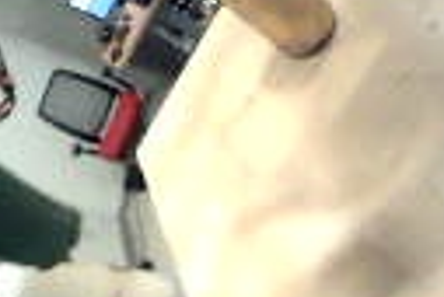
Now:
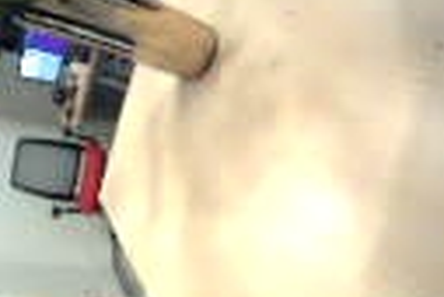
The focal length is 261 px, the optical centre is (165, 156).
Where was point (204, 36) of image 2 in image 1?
[323, 15]
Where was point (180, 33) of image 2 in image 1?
[297, 0]
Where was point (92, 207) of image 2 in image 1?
[116, 154]
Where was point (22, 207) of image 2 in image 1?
[44, 141]
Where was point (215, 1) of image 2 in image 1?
out of view
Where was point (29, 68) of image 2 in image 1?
out of view
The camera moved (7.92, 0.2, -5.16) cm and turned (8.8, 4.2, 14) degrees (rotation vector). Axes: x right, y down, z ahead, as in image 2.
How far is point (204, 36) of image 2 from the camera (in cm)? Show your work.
Same point in image 1: (323, 15)
Lens distortion: too large to triangulate
Depth by eye ≈ 37.7 cm
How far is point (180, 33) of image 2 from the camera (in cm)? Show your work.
Same point in image 1: (297, 0)
Lens distortion: too large to triangulate
Depth by eye ≈ 35.6 cm
